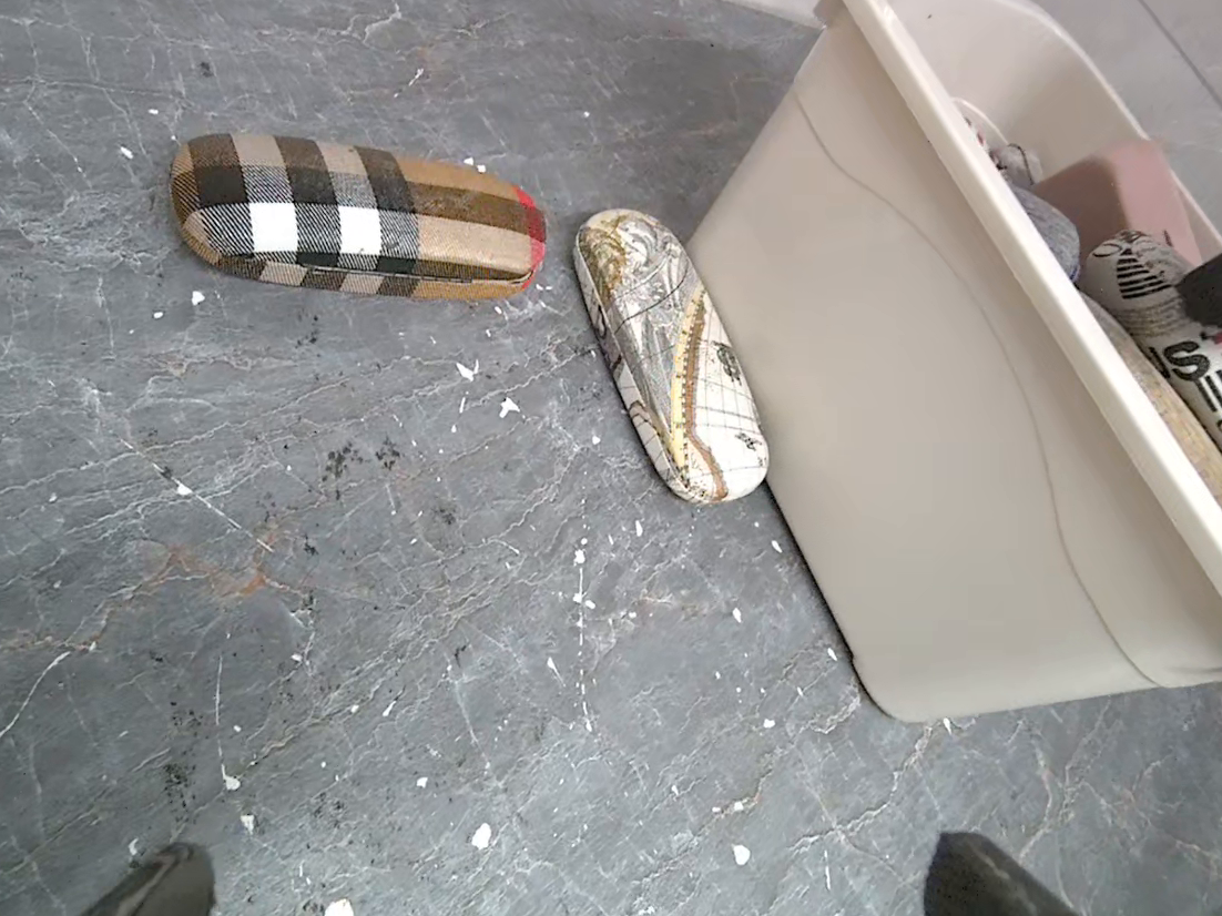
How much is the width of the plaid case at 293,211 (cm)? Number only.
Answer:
5.9
